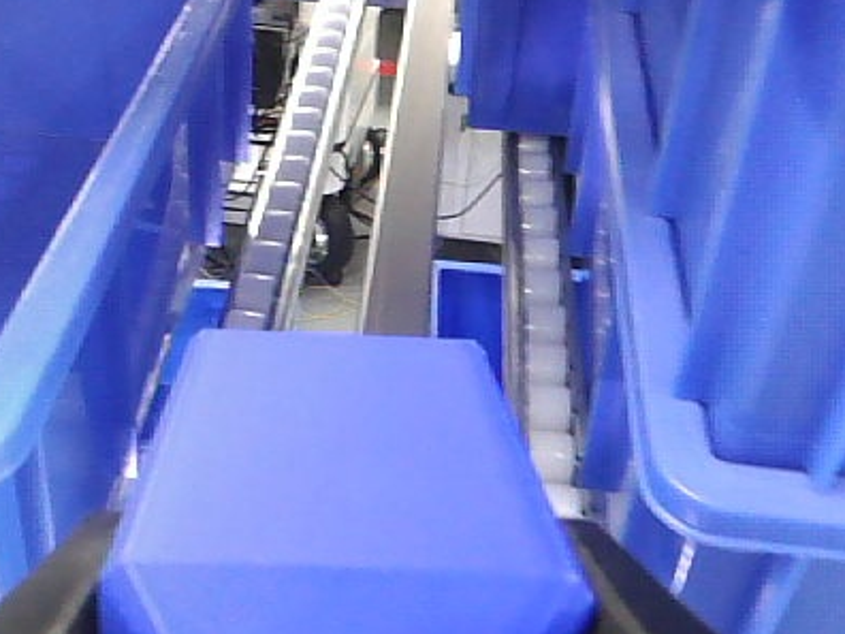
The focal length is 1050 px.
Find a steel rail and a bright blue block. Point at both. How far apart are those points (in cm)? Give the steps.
Steel rail: pixel (412, 131), depth ≈ 75.8 cm
Bright blue block: pixel (342, 539), depth ≈ 10.0 cm
Difference in the image plane ≈ 17.3 cm
Depth difference = 75.8 − 10.0 = 65.8 cm
Straight-line distance = √(difference in the image plane² + depth difference²) = √(17.3² + 65.8²) = 68.0 cm
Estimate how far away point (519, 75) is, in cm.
75.2
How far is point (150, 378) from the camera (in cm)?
51.7
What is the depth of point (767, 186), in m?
0.268
